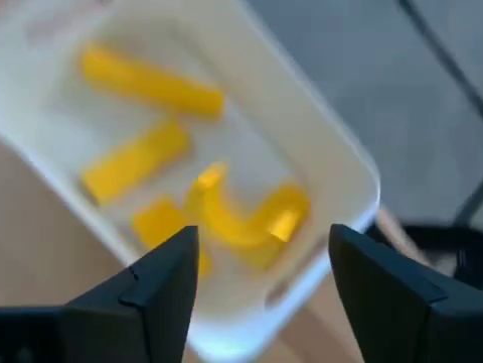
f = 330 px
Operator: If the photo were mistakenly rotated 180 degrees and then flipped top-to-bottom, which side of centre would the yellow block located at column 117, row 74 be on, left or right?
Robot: right
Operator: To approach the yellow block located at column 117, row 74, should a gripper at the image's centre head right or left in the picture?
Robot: left
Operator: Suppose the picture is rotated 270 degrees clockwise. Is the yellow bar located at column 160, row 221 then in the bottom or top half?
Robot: bottom
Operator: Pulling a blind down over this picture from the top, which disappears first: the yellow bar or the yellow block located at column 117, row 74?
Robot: the yellow block
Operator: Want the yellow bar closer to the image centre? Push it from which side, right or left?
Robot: left
